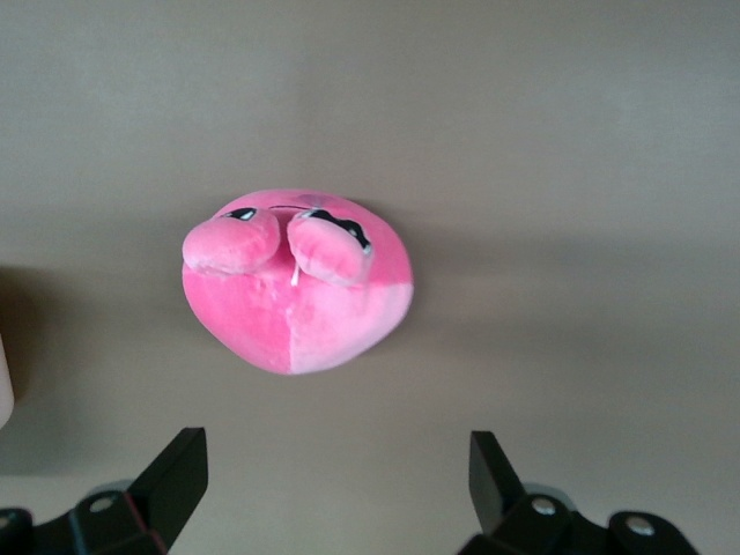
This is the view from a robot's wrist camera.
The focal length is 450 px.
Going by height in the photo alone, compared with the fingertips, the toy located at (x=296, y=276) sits higher.
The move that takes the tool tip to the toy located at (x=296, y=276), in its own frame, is 38 mm left, 46 mm up and 139 mm forward.
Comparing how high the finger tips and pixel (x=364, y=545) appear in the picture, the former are higher.
